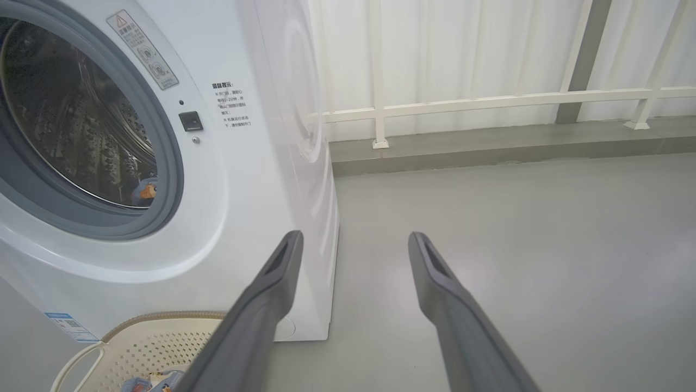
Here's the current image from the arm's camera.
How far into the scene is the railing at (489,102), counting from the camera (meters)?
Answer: 1.110
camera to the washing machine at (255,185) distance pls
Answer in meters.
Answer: 0.336
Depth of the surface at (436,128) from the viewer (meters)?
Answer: 1.329
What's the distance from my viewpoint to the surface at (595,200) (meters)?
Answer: 0.839
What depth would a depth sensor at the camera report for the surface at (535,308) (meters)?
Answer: 0.565
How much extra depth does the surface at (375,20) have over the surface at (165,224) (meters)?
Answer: 0.582
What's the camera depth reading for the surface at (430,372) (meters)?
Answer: 0.488
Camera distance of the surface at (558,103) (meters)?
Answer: 1.117
